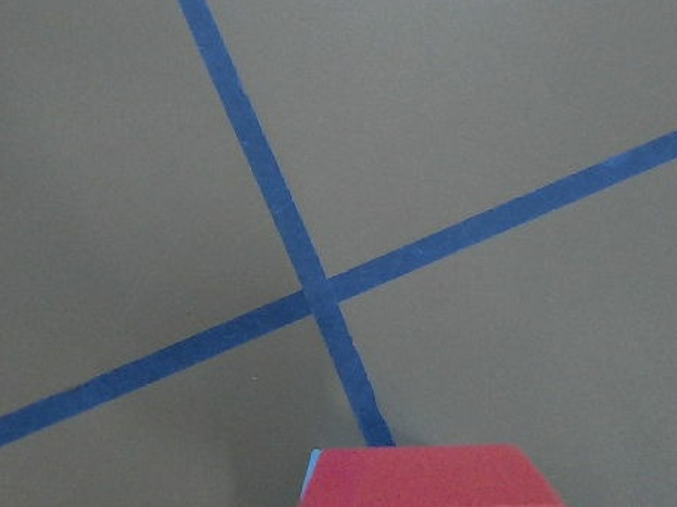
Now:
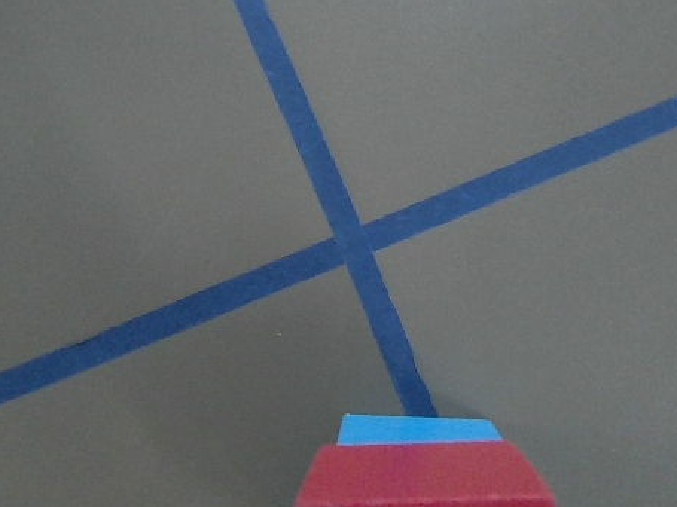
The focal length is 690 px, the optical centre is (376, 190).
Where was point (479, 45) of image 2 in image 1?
[431, 116]
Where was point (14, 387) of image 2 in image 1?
[11, 430]
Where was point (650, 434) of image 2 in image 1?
[585, 462]
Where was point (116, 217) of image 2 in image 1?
[105, 274]
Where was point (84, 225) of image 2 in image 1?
[75, 281]
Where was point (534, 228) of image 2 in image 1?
[481, 279]
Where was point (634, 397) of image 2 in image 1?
[571, 429]
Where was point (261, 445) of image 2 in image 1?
[237, 479]
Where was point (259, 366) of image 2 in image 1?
[236, 408]
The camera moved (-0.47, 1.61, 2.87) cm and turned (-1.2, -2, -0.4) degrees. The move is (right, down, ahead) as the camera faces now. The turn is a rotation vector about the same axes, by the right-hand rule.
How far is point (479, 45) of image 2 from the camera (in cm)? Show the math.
In image 1: (431, 116)
Lens distortion: small
Without the rotation = (431, 116) rotated by (1.2, 2, 0.4) degrees = (456, 102)
Disparity in y = 102 - 45 = 57 px
Pixels from centre = 102 - 190 = -88 px
Depth = (focal length × move down - pixels from centre × move ahead) / disparity = (690 × 1.61 - (-88) × 2.87) / 57 = (1110.9 - (-252.56)) / 57 = 1363.46 / 57 = 23.9 cm
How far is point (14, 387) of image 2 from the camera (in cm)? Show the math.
In image 1: (11, 430)
Lens distortion: small
Without the rotation = (11, 430) rotated by (1.2, 2, 0.4) degrees = (42, 407)
Disparity in x = 42 - 14 = 28 px
Pixels from centre = 42 - 376 = -334 px
Depth = (focal length × move right - pixels from centre × move ahead) / disparity = (690 × (-0.47) - (-334) × 2.87) / 28 = (-324.3 - (-958.58)) / 28 = 634.28 / 28 = 22.7 cm
